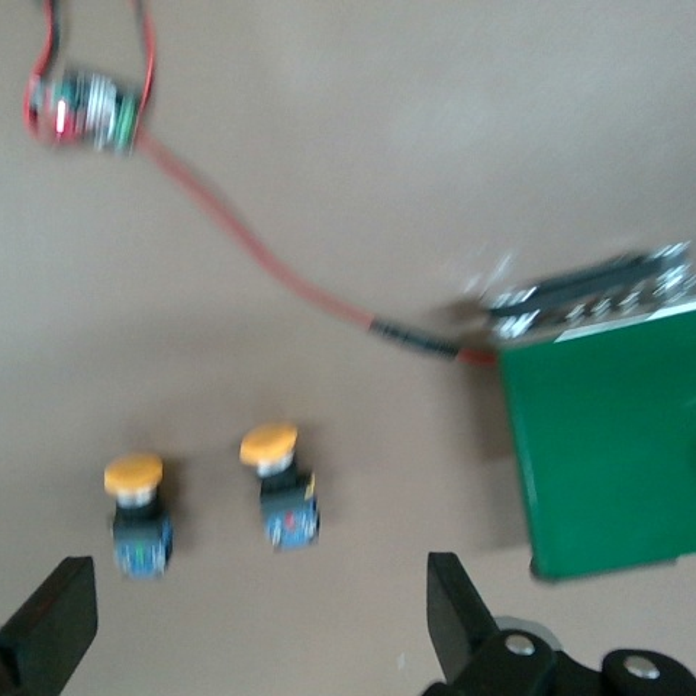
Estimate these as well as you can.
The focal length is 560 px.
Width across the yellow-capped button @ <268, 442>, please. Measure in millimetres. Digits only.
37
